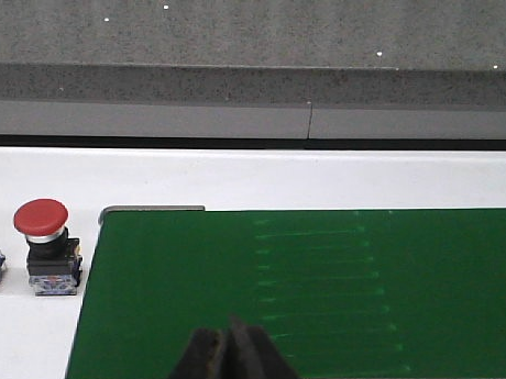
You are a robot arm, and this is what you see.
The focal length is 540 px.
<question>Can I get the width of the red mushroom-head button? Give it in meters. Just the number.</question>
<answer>0.037</answer>
